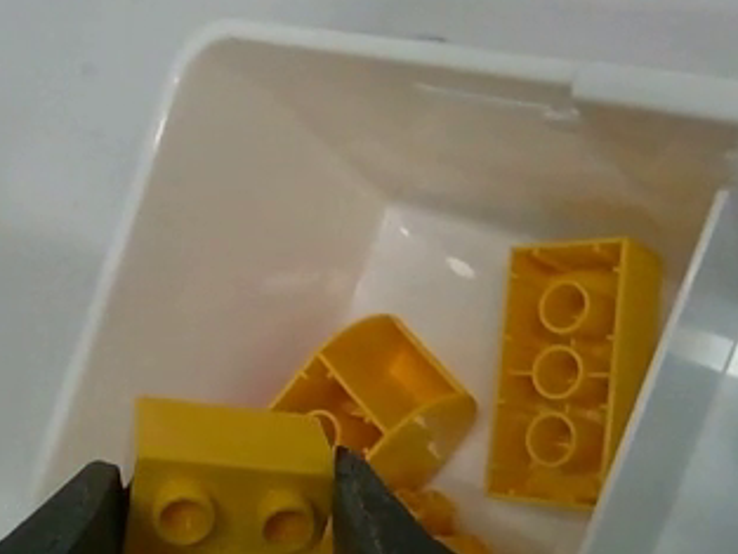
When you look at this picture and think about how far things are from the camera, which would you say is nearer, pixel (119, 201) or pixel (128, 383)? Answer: pixel (128, 383)
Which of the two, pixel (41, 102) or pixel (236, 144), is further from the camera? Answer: pixel (41, 102)
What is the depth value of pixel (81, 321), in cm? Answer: 34.3cm
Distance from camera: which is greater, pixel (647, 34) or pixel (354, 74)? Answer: pixel (647, 34)
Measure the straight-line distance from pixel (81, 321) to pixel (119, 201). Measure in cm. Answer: 4.8cm
